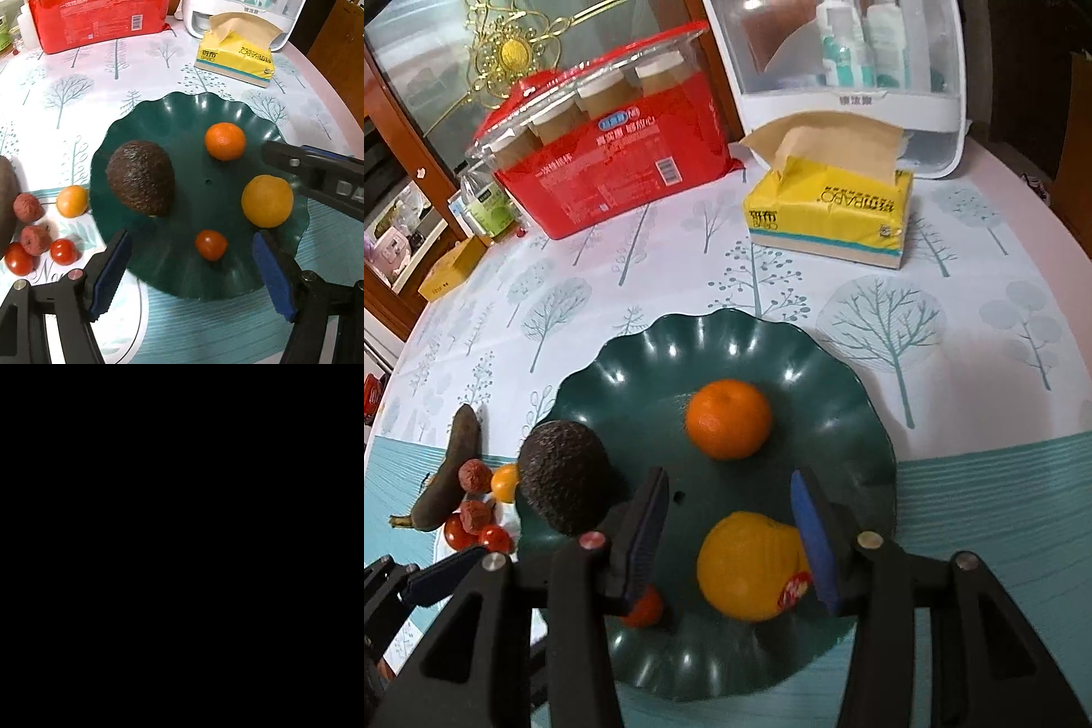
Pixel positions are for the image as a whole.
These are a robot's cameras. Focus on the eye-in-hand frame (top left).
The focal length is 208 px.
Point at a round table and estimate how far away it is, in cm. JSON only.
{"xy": [130, 62], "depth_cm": 31.4}
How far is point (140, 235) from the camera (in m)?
0.185
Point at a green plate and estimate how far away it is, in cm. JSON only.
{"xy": [178, 114], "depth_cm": 25.1}
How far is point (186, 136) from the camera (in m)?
0.248
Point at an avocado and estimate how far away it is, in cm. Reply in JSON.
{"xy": [142, 182], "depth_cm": 16.4}
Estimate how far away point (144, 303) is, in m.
0.167
